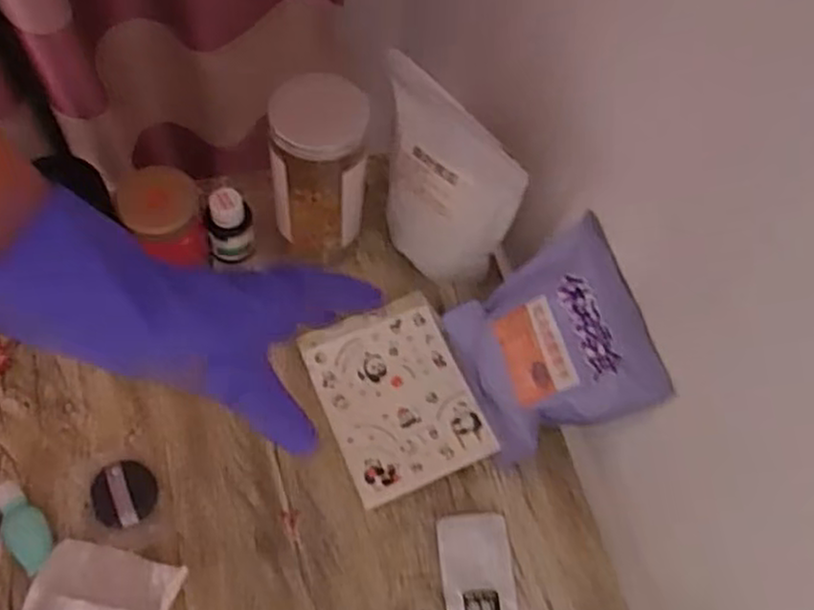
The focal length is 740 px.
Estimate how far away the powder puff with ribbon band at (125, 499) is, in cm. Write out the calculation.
Edges: (124, 459), (124, 530)
True size ~ 5.8 cm
Size in the image = 530 - 459 = 71 px
Depth = focal length * true size / size in the image = 740 * 5.8 / 71 = 60.5 cm
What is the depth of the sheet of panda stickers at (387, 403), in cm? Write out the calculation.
Edges: (359, 316), (433, 484)
True size ~ 16.5 cm
Size in the image = sqrt((433 - 359)**2 + (484 - 316)**2) = 184 px
Depth = focal length * true size / size in the image = 740 * 16.5 / 184 = 66.4 cm
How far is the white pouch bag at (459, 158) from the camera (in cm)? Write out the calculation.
Edges: (431, 77), (430, 281)
True size ~ 18.1 cm
Size in the image = sqrt((431 - 430)**2 + (281 - 77)**2) = 204 px
Depth = focal length * true size / size in the image = 740 * 18.1 / 204 = 65.7 cm
